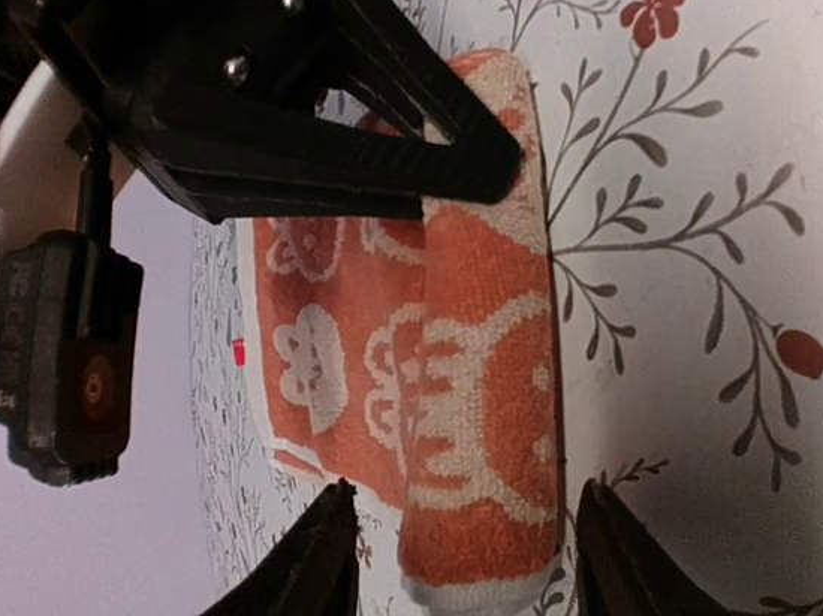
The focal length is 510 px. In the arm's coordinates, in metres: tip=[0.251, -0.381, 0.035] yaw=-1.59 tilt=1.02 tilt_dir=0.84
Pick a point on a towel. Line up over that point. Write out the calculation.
Towel: pixel (401, 370)
Going straight down, the gripper lands at: (467, 508)
Offset right in the image ~ -0.048 m
Offset up in the image ~ 0.024 m
Image right, in the arm's axes = (cos(yaw), sin(yaw)) = (cos(-1.59), sin(-1.59)) = (-0.019, -1.000)
Image up, in the arm's axes = (-sin(yaw), cos(yaw)) = (1.000, -0.019)
Move = offset right * image right + offset up * image up = -0.048 * (-0.019, -1.000) + 0.024 * (1.000, -0.019) = (0.025, 0.048) m
New position = tip + move = (0.251, -0.381) + (0.025, 0.048) = (0.276, -0.333) m
Distance to move = sqrt(0.025**2 + 0.048**2) = 0.054 m
Already lined up (within 0.02 m)? 0.054 >= 0.02, so no
